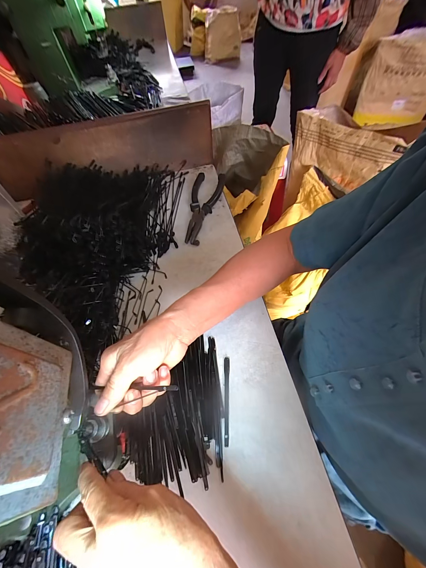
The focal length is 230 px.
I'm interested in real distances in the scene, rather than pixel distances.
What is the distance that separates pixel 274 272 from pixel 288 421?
0.602 ft

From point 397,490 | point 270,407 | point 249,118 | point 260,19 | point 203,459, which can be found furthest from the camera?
point 249,118

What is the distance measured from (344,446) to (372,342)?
4.19 inches

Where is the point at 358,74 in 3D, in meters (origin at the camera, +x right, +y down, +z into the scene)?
(1.043, -1.493, 1.728)

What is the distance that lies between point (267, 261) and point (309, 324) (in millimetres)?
93

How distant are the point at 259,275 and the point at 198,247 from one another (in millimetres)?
167

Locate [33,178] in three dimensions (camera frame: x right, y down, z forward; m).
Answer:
(-0.392, -0.229, 0.515)

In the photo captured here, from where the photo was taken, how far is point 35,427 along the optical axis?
0.121 metres

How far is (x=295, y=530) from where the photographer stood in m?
0.215

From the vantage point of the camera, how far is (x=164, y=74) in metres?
1.035

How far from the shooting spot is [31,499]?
113 millimetres

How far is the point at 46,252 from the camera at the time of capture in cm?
37.5

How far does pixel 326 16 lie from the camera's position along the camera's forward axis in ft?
2.891

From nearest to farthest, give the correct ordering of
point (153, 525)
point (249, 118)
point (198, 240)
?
point (153, 525) → point (198, 240) → point (249, 118)

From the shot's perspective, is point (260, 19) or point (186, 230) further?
point (260, 19)

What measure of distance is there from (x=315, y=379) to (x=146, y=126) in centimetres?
54.4

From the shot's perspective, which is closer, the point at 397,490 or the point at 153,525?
the point at 153,525

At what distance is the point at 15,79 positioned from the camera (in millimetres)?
724

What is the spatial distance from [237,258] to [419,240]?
0.595 ft

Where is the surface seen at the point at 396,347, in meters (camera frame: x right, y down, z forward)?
(0.147, 0.052, 0.182)

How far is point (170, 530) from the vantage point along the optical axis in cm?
14.5

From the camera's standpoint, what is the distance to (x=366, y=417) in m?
0.190

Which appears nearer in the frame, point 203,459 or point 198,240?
point 203,459
